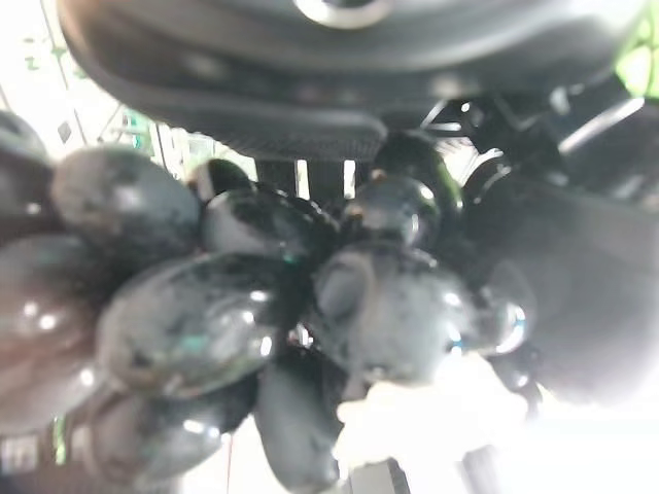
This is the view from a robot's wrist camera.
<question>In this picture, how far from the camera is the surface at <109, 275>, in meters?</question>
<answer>roughly 0.063 m</answer>
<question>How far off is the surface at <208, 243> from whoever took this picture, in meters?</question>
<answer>roughly 0.067 m</answer>
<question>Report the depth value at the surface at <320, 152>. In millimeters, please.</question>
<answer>roughly 73 mm</answer>
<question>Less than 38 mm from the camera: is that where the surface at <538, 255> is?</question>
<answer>nope</answer>
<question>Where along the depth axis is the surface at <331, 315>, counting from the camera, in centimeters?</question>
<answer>roughly 6.0 cm</answer>
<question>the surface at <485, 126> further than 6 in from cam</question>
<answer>nope</answer>
